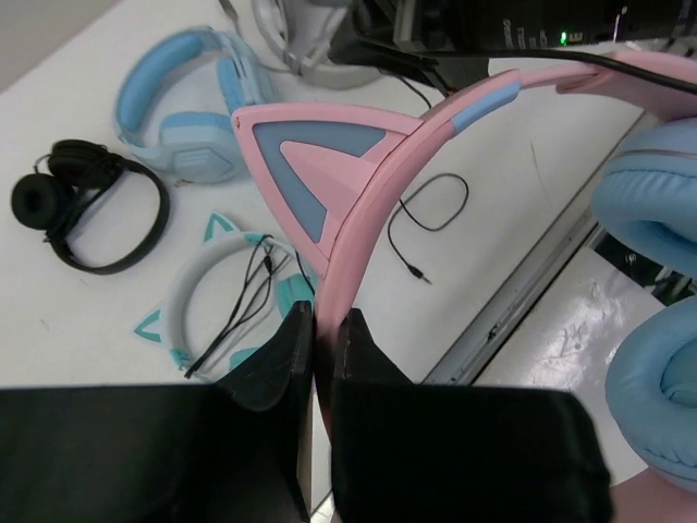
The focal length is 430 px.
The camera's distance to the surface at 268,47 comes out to 23.9 inches.
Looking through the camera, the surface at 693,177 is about 5.1 inches away.
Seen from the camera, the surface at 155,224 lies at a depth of 20.0 inches.
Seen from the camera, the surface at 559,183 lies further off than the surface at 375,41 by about 12.2 inches.
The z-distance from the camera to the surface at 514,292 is 19.6 inches.
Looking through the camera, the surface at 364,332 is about 4.4 inches away.
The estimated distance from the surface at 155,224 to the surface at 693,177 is 20.0 inches.
